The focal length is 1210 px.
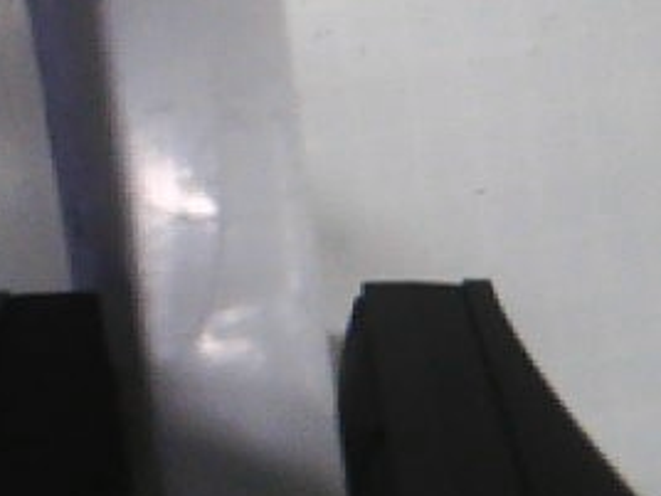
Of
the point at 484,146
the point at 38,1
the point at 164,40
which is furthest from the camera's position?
the point at 484,146

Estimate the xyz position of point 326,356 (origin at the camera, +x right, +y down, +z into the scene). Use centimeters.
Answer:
(0.0, 0.8, 9.5)

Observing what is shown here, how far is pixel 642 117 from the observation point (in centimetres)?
35.9

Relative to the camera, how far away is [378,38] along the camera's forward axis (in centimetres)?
33.3

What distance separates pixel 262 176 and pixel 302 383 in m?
0.016

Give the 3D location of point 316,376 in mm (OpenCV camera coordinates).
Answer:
(-1, 10, 94)

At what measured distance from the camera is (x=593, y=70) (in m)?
0.351

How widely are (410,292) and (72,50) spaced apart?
0.035 metres

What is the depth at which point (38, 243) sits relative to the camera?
0.259 m

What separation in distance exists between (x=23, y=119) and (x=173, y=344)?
0.165 m

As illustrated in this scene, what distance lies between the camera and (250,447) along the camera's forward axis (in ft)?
0.305

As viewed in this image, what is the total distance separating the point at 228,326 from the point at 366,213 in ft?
0.821

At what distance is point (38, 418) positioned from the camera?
0.092m

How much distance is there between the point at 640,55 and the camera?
0.355 m

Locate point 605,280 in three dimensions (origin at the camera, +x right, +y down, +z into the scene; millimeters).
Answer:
(79, 9, 366)

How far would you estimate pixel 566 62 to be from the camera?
1.142 feet

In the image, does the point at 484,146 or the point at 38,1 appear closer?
the point at 38,1

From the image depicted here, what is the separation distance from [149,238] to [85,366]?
15 millimetres

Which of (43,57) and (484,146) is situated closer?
(43,57)

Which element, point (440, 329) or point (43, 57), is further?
point (43, 57)

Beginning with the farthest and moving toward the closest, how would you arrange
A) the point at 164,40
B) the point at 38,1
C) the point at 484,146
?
the point at 484,146
the point at 38,1
the point at 164,40

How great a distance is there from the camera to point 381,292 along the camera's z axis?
4.12 inches
